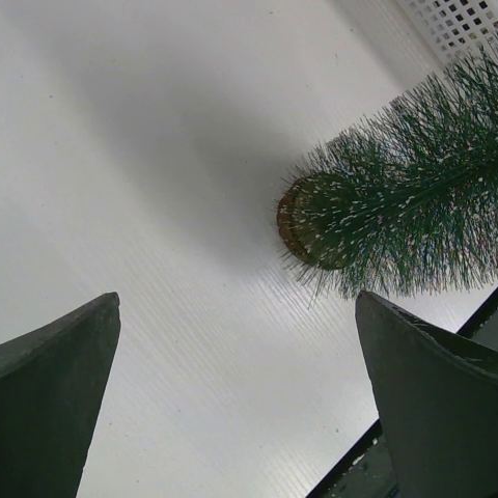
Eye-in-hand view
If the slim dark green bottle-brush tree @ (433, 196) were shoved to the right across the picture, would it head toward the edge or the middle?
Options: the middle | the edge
the edge
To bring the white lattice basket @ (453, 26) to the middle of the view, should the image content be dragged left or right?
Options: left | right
left
